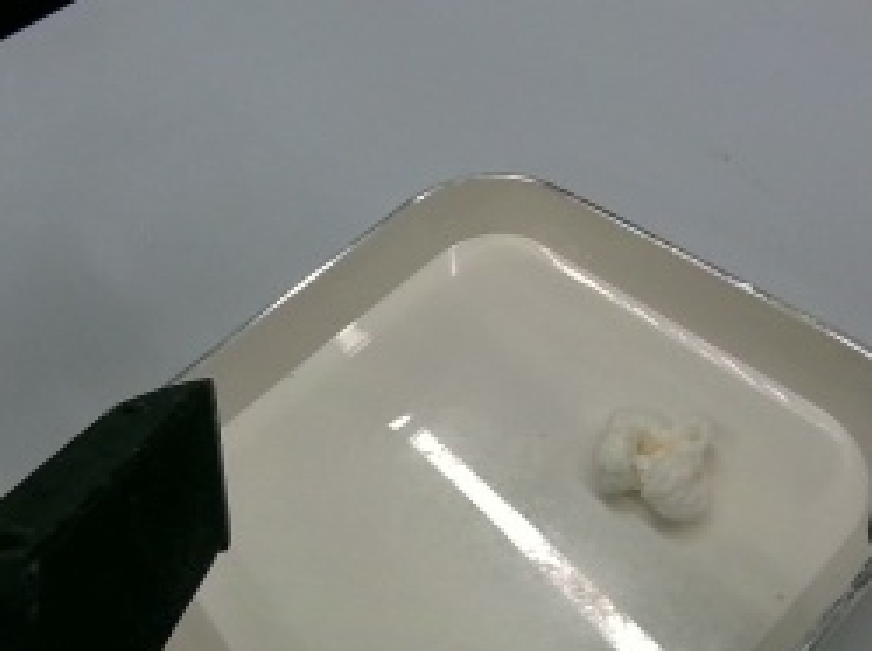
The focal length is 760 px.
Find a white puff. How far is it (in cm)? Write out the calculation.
Location: (653, 449)
Edges: (597, 465), (702, 465)
Span in the image = 702 − 597 = 105 px
Real span ≈ 2.2 cm
Distance = focal length × real span / span in the image = 760 × 2.2 / 105 = 15.9 cm
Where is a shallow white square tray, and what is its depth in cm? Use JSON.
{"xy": [457, 621], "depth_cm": 15.9}
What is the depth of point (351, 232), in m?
0.249
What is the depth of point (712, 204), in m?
0.219
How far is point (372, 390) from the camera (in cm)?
20.3
